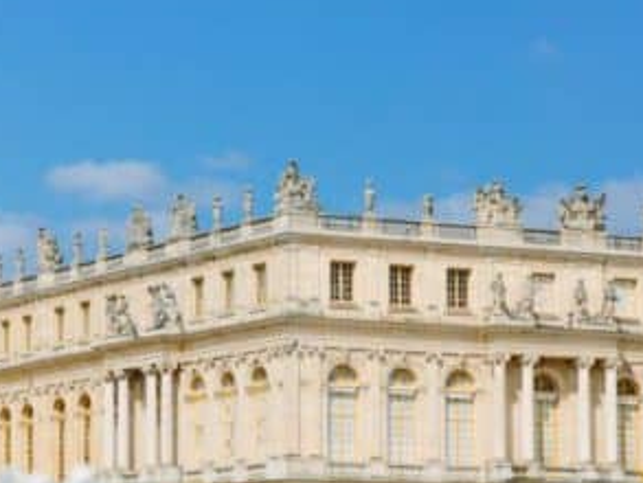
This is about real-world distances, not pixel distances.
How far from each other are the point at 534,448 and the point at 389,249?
5.87 metres

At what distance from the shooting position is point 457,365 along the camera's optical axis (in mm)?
58630

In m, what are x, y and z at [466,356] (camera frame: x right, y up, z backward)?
(3.42, -2.73, -58.68)

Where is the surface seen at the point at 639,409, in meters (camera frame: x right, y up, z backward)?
(7.78, -4.12, -60.96)

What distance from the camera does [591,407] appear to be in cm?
5986

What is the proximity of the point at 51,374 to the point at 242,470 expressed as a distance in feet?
32.9

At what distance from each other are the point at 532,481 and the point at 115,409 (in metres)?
10.9

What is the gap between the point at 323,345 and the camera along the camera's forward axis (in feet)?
187

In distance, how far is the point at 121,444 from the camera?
61.2 m

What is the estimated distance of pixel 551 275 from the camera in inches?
2356

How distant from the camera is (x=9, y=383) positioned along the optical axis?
67.4 m

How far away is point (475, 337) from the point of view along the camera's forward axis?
58.7 meters

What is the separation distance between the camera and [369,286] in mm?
57703

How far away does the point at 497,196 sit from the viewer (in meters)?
60.0

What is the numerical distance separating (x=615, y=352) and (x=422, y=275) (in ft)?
17.3

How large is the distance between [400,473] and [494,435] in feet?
8.51

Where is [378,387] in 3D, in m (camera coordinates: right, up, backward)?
(1.33, -3.39, -57.44)

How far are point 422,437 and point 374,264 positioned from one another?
13.8 ft
